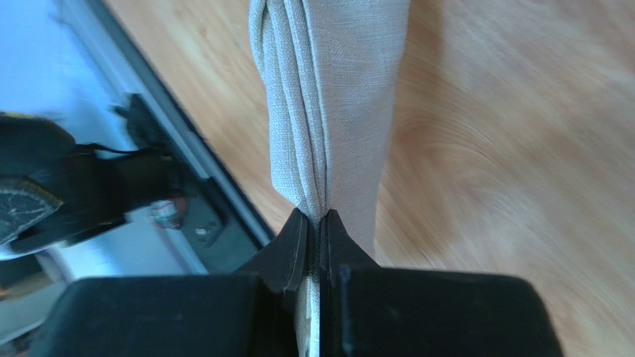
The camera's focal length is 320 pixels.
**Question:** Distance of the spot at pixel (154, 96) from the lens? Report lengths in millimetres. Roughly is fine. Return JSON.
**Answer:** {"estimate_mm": 361}

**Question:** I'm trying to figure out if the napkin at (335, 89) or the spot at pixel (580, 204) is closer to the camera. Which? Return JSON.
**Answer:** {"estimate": "napkin at (335, 89)"}

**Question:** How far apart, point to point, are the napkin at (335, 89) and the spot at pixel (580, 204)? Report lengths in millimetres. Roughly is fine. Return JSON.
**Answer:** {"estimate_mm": 136}

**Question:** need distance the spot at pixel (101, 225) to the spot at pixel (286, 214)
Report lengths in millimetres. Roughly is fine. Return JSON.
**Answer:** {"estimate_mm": 171}

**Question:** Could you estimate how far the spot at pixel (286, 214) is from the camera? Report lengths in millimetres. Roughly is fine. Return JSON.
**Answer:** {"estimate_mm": 289}

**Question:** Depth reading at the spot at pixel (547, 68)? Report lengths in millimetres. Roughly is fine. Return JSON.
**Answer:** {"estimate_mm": 148}

